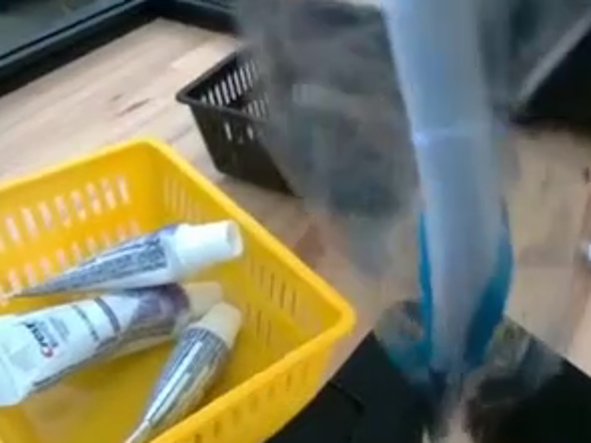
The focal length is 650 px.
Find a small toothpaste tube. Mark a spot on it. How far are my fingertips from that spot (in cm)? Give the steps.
Where the fingertips would meet: at (446, 340), depth ≈ 11.0 cm
Small toothpaste tube: at (173, 251), depth ≈ 24.9 cm
Ahead = object depth − fingertip depth = 24.9 − 11.0 = 13.9 cm
Right of the fingertips ≈ -9.2 cm
Down from the fingertips ≈ -1.0 cm
Distance = √(ahead² + right² + down²) = √(13.9² + (-9.2)² + (-1.0)²) = 16.7 cm
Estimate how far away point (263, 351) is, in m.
0.269
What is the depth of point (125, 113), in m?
0.424
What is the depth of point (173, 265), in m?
0.248
